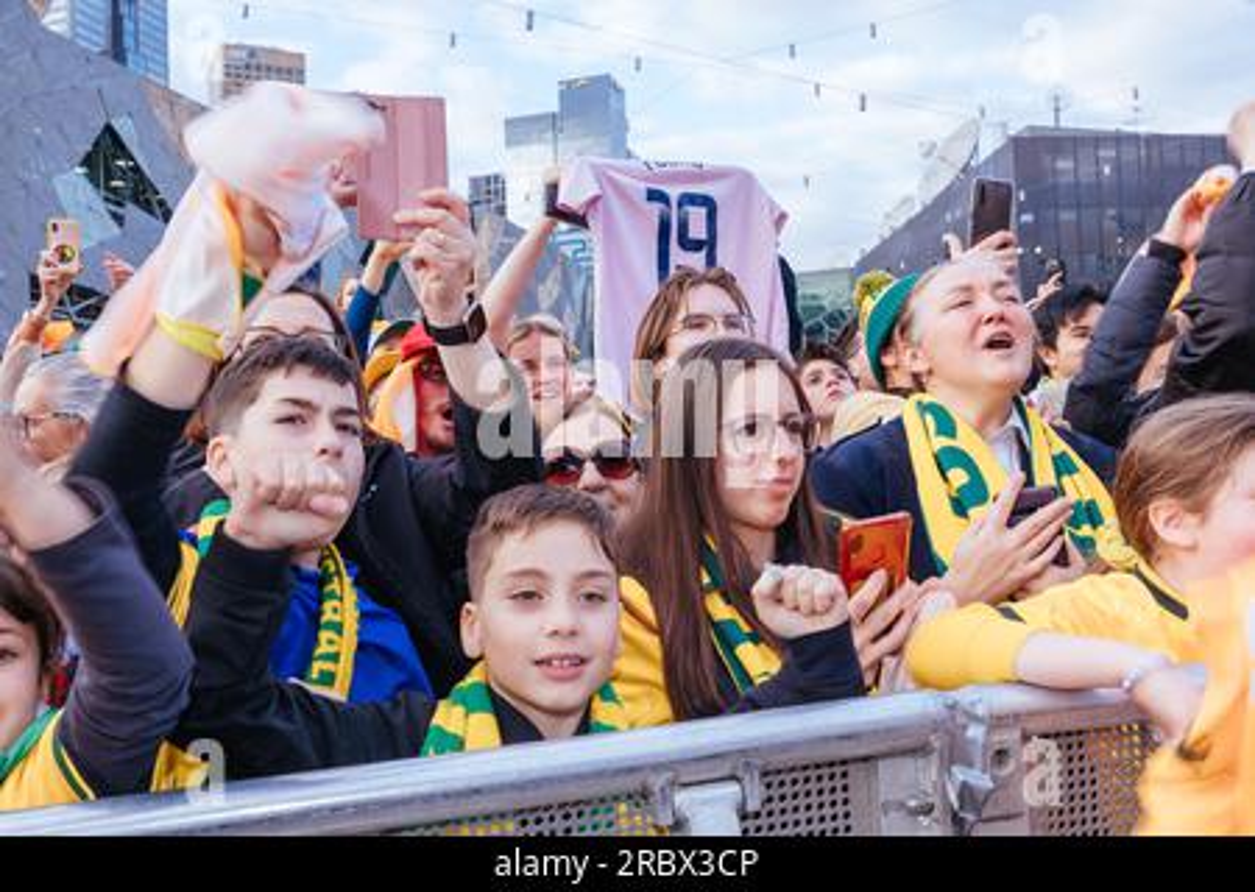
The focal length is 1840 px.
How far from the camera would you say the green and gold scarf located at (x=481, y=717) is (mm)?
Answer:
around 2343 millimetres
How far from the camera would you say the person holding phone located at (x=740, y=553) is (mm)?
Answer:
around 2599 millimetres
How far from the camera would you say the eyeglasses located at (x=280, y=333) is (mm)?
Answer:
around 2907 millimetres
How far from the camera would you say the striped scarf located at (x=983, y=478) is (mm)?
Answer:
around 2904 millimetres
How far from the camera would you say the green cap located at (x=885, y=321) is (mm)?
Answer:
around 3219 millimetres
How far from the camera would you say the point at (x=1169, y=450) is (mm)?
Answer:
around 2320 millimetres
